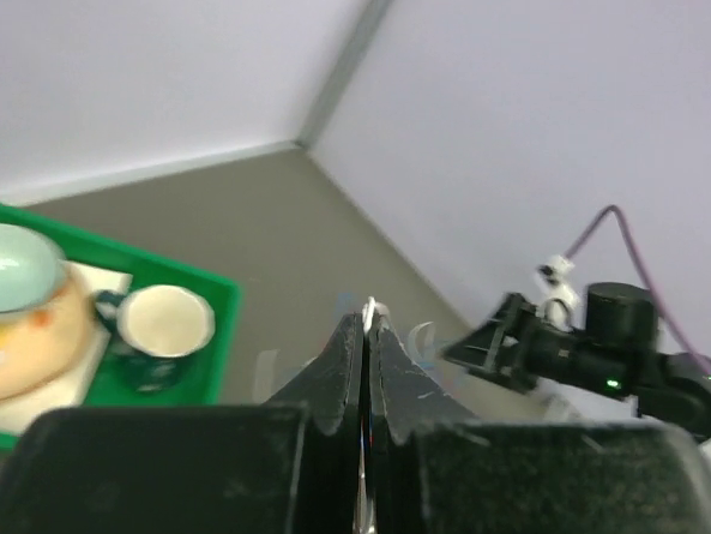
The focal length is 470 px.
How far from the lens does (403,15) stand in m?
0.808

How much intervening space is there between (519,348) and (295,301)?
13.16 inches

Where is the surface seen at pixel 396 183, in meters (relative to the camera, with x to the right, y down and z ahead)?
(0.081, -0.166, 0.924)

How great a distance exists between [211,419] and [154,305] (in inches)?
18.60

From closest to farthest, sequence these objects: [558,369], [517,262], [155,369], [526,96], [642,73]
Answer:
[155,369]
[558,369]
[642,73]
[526,96]
[517,262]

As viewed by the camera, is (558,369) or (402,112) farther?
(402,112)

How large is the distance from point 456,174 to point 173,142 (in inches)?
19.08

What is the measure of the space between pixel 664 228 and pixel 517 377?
36.4 cm

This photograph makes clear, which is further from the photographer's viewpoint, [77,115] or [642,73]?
[642,73]

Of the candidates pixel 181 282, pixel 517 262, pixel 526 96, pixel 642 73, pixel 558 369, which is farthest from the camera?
pixel 517 262

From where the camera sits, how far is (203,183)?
2.528 ft

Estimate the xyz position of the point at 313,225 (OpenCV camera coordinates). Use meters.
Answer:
(-0.074, -0.075, 0.838)

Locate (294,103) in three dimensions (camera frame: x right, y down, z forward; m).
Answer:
(-0.118, -0.316, 0.906)

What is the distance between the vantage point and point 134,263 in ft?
1.858

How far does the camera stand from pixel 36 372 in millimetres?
458

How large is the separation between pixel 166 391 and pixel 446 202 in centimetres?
57.6

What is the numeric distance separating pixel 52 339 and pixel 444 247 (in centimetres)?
65.1

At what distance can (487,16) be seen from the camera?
0.729 m

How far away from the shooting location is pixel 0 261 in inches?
18.19

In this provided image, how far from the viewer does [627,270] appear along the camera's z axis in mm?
722

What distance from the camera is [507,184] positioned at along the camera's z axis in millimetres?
794

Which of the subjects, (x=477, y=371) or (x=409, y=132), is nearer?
(x=477, y=371)

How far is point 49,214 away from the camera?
604 millimetres
